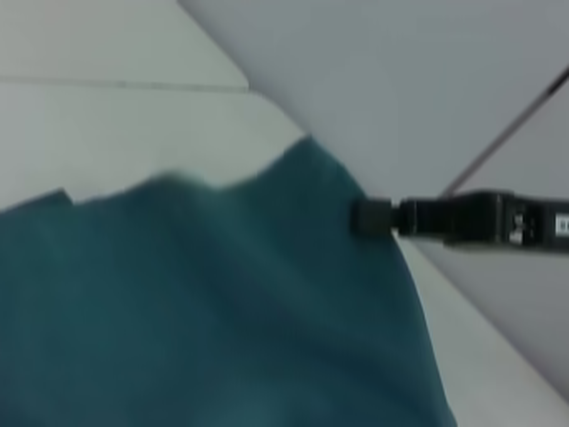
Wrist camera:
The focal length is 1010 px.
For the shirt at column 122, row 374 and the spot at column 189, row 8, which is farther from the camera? the spot at column 189, row 8
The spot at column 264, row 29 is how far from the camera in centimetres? roughly 89.3 cm
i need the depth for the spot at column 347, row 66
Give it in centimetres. roughly 86.3 cm
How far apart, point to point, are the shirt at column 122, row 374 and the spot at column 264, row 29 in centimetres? roughly 51.8 cm
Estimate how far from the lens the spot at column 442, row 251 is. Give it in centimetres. roughly 84.4 cm
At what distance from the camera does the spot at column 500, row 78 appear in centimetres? roughly 80.9 cm
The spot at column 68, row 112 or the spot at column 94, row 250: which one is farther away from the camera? the spot at column 68, row 112
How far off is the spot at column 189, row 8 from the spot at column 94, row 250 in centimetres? roughly 47.8 cm
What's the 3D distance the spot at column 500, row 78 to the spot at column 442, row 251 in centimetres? roughly 14.6 cm
